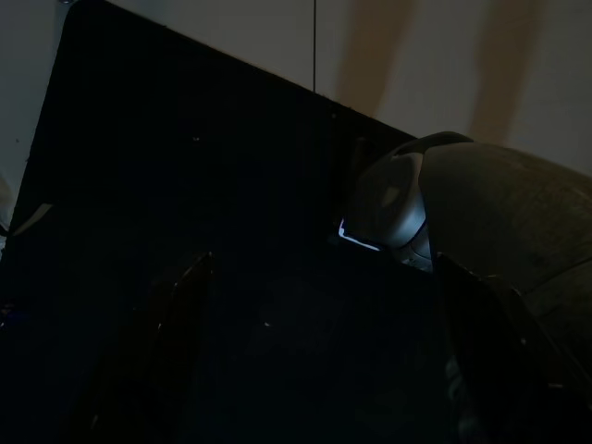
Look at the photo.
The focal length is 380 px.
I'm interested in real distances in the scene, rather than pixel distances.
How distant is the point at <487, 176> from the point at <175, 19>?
Close to 0.448 m.

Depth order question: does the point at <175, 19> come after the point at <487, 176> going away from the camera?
yes

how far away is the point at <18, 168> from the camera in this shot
I'd estimate 0.422 m.

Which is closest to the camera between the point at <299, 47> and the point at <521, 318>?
Going with the point at <521, 318>.

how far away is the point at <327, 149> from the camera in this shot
The depth is 0.506 m.

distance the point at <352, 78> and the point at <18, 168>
0.427 m

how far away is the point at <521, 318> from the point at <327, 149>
0.446 m or so.

